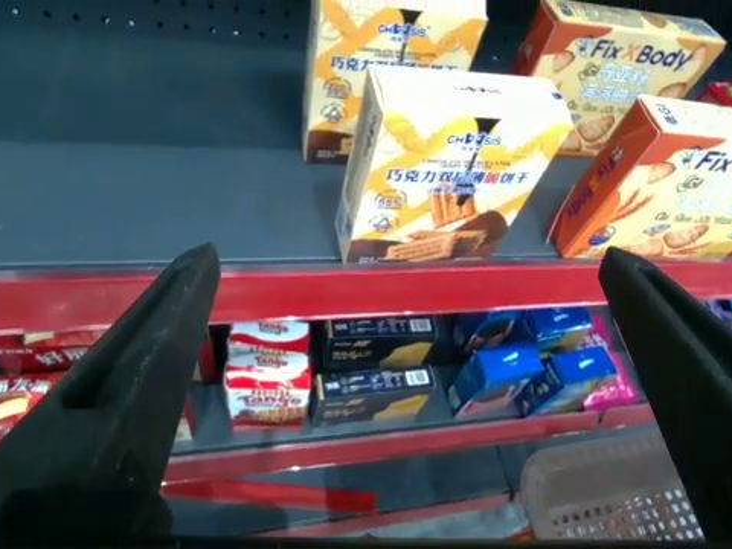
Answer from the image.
closest to cam between the point at 624,372 and the point at 90,475?
[a] the point at 624,372
[b] the point at 90,475
=> b
Which has more distance from the camera: the point at 342,295 or the point at 395,89?
[a] the point at 342,295
[b] the point at 395,89
=> a
For the log: distance between the point at 90,475 and the point at 453,131?
[a] 0.355 metres
[b] 0.231 metres
=> b
the point at 453,131 further from lens than the point at 182,214
[a] Yes
[b] No
=> b
Quick one: depth of the point at 49,345?
[a] 0.382 metres
[b] 1.164 metres
[c] 0.803 metres
[d] 0.554 metres
=> d
Quick check: how far is the point at 49,345 from the point at 182,214?
[a] 0.199 metres
[b] 0.329 metres
=> b
Not the pixel distance, the real one: how far is the point at 624,372 from the point at 395,89?
[a] 0.779 metres
[b] 0.249 metres
[c] 0.141 metres
[d] 0.441 metres
=> a
